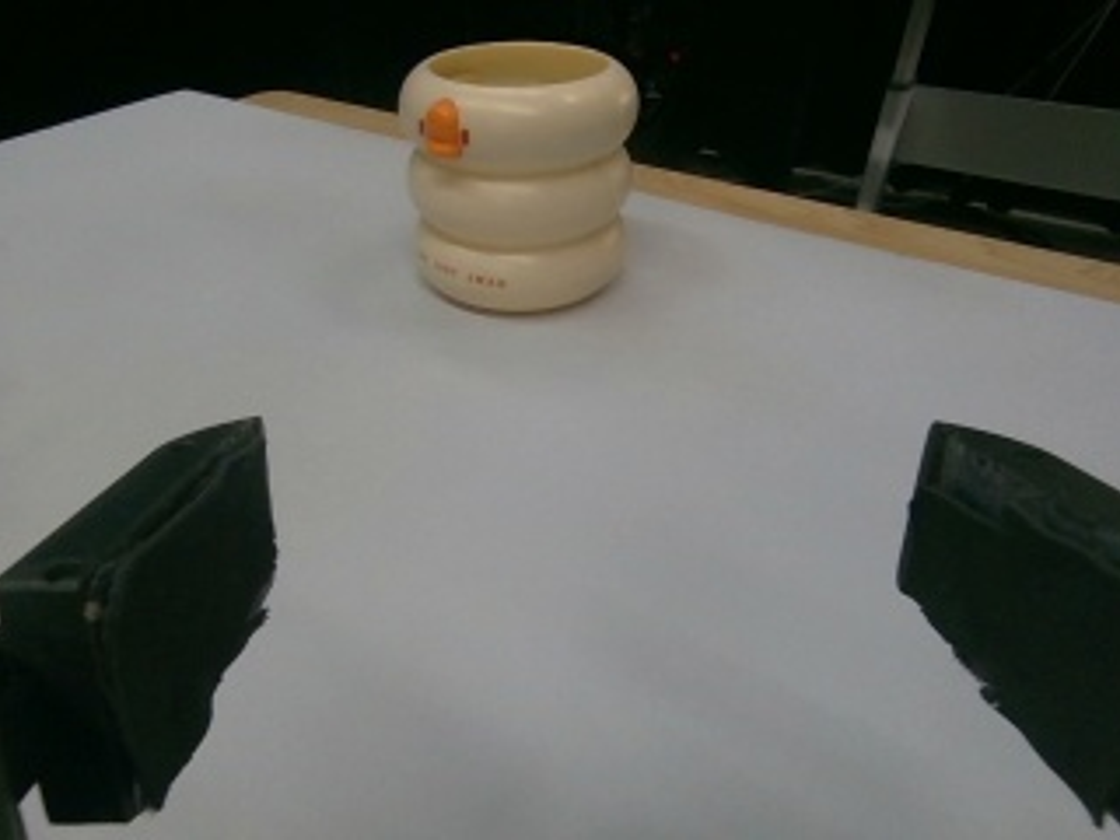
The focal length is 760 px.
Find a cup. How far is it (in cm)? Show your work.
Pixel: (519, 173)
Endpoints: (411, 178), (631, 178)
Size in the image = 631 - 411 = 220 px
Actual size ~ 9.6 cm
Depth = focal length * actual size / size in the image = 760 * 9.6 / 220 = 33.2 cm
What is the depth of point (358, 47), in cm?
149.6
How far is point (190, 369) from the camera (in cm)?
31.9
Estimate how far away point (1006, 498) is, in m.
0.075
